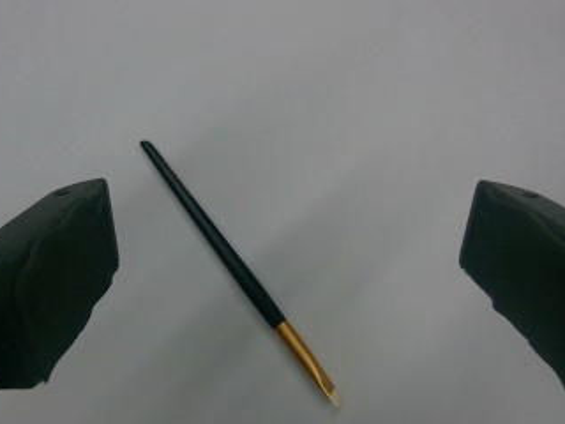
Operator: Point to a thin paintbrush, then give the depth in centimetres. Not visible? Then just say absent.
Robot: [237, 269], 17.5 centimetres
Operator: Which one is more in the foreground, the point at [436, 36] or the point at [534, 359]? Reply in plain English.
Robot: Going with the point at [534, 359].
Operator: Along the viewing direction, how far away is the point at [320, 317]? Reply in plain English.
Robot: Roughly 17.4 centimetres.
